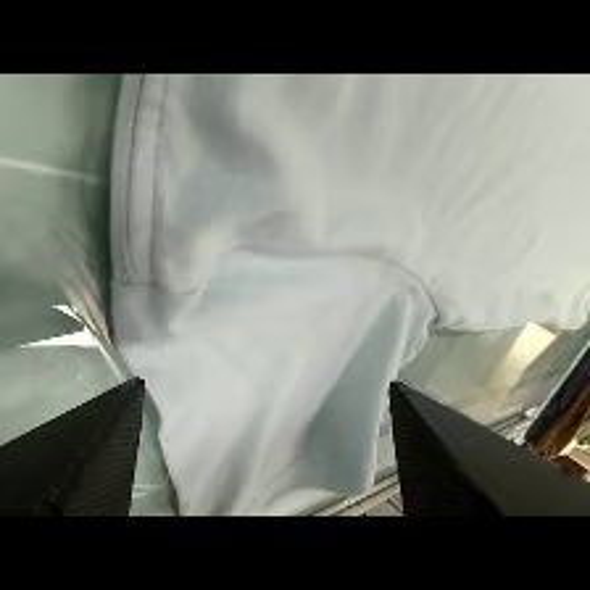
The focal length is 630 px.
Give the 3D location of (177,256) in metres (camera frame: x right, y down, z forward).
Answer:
(-0.027, -0.014, 0.177)

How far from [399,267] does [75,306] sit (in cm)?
16.9

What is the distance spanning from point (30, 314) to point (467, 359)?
0.369 meters

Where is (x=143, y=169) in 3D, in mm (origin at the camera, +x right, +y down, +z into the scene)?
(-32, -33, 154)

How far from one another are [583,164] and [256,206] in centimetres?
30.1

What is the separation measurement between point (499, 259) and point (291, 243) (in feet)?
0.706

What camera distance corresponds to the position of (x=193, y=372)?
219mm

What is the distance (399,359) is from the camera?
344 millimetres

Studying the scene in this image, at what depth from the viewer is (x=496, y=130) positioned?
287 mm

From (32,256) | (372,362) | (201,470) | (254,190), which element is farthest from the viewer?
(372,362)

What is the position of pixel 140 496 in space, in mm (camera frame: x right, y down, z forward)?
(-51, 73, 240)

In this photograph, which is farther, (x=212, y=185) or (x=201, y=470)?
(x=201, y=470)

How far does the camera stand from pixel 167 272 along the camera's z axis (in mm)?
178

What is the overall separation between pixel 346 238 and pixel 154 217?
0.099 meters

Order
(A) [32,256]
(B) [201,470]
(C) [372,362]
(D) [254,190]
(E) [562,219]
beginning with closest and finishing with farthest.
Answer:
(A) [32,256], (D) [254,190], (B) [201,470], (C) [372,362], (E) [562,219]

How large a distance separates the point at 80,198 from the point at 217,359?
93mm

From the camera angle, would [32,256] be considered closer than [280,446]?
Yes

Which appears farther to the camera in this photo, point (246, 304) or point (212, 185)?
point (246, 304)

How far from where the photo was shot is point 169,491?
0.255m

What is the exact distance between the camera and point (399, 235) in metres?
0.274

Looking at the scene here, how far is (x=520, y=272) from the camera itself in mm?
437

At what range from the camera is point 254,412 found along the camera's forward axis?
0.269 meters

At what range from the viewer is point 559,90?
31.5cm
